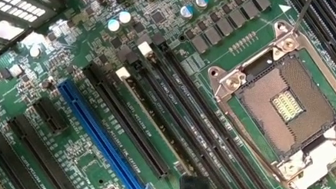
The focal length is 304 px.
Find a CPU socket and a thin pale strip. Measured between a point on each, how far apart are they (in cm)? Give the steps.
CPU socket: pixel (291, 106), depth ~ 20.9 cm
Thin pale strip: pixel (156, 124), depth ~ 20.4 cm
Gap across the image ~ 9.4 cm
Depth gap = 20.9 - 20.4 = 0.5 cm
Straight-line distance = sqrt(gap across the image**2 + depth gap**2) = sqrt(9.4**2 + 0.5**2) = 9.4 cm
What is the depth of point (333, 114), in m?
0.207
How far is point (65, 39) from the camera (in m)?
0.211
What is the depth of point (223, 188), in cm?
20.5
